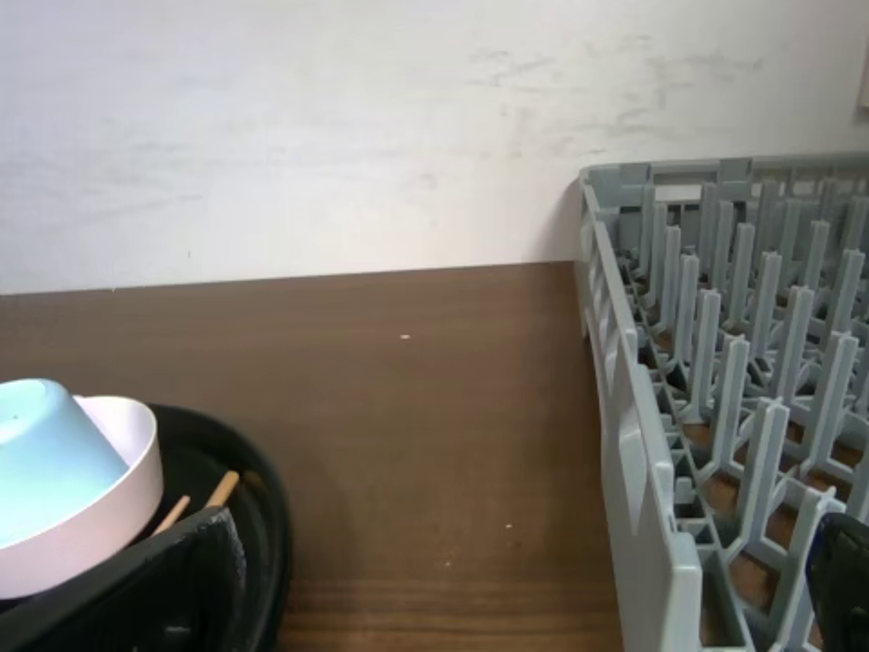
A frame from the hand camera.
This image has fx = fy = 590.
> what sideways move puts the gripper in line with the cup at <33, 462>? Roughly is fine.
left 24 centimeters
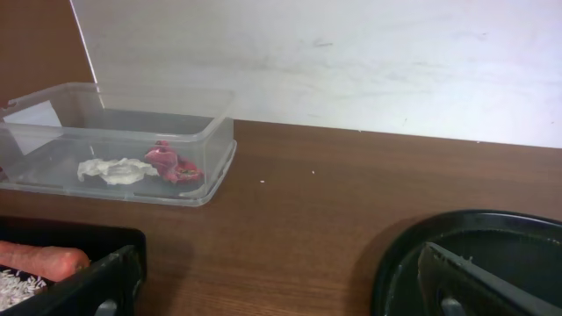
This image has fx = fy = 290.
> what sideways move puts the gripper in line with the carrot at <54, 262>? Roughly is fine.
left 21 centimeters
